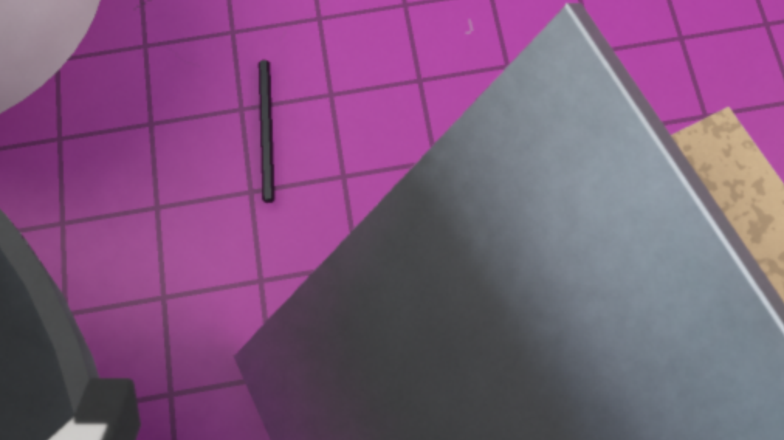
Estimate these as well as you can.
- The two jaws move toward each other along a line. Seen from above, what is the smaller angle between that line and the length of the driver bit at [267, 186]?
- 85°
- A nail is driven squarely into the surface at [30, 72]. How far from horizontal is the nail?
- 3°
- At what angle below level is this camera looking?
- 69°
